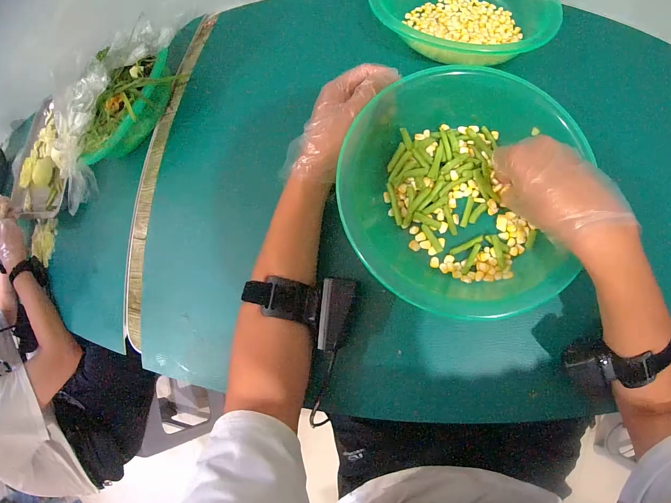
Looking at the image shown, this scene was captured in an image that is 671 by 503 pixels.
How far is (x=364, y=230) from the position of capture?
288 millimetres

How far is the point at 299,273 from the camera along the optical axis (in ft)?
0.997

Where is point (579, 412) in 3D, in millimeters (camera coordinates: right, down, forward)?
(303, 211, 299)

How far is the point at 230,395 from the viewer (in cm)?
28.4

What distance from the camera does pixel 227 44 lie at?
448mm

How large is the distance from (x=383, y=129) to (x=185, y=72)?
0.396m

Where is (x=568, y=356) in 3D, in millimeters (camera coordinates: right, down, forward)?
(248, 116, 279)

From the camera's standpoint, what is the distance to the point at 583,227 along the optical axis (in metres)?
0.174

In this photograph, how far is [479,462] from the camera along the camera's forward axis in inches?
14.67

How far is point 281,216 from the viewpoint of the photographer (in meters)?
0.305

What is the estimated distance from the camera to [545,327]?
0.937 ft

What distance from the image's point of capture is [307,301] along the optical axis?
302 mm

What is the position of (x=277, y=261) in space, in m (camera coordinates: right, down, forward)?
(-0.054, 0.009, 0.303)

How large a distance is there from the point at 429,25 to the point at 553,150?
271 mm

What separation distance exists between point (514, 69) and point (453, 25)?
4.11 inches
